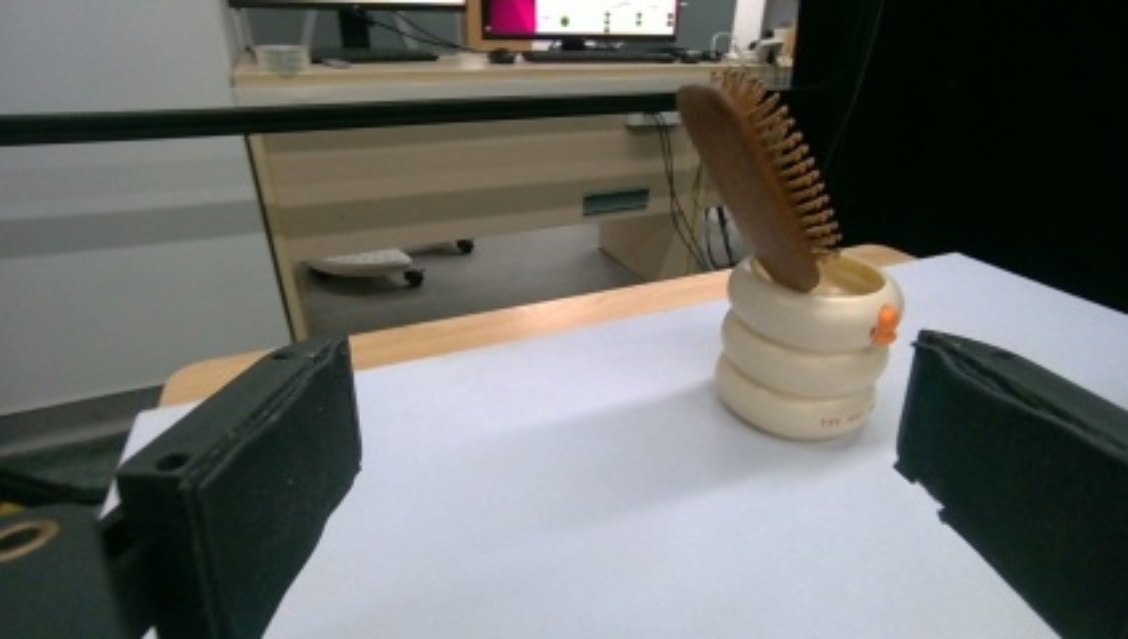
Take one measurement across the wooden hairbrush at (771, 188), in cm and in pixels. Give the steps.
Physical size: about 12.2 cm
Edges: (716, 76), (818, 281)
Size in pixels = sqrt((818 - 716)^2 + (281 - 76)^2) = 229 px
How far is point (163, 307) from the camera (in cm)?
127.9
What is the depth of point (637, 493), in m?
0.324
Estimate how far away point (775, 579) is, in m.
0.275
